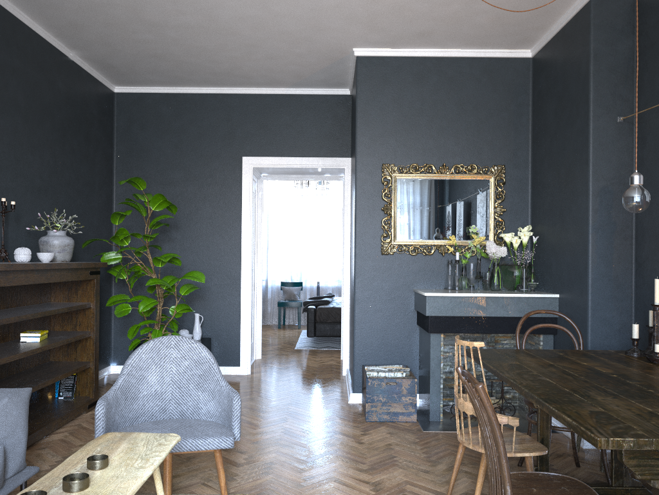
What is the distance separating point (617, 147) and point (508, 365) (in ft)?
6.40

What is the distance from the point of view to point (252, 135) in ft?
19.7

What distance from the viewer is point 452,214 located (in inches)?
190

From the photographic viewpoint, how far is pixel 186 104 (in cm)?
601

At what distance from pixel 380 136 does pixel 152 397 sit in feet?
9.71

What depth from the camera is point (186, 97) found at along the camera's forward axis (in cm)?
601

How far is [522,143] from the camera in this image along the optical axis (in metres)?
4.86

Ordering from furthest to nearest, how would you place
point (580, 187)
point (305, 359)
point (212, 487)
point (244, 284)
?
point (305, 359) > point (244, 284) > point (580, 187) > point (212, 487)

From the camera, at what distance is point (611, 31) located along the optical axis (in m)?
3.76

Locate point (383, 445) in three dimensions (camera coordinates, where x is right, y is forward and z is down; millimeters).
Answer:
(351, 3730, 1234)

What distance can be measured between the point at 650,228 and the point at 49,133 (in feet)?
14.8

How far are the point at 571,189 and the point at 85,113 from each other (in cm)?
427

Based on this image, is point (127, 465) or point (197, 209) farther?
point (197, 209)

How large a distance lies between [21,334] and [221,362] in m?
2.34

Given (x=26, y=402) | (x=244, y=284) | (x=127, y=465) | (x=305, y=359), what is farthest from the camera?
(x=305, y=359)

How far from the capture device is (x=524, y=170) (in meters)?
4.86

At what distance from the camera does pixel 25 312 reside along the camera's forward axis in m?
3.75

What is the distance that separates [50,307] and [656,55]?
4368 millimetres

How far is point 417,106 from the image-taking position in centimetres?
487

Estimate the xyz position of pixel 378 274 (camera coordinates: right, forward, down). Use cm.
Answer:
(42, 486, 16)

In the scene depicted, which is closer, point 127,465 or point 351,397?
point 127,465

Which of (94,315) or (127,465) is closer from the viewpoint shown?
(127,465)

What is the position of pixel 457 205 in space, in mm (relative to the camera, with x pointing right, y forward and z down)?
(1088, 4838, -429)
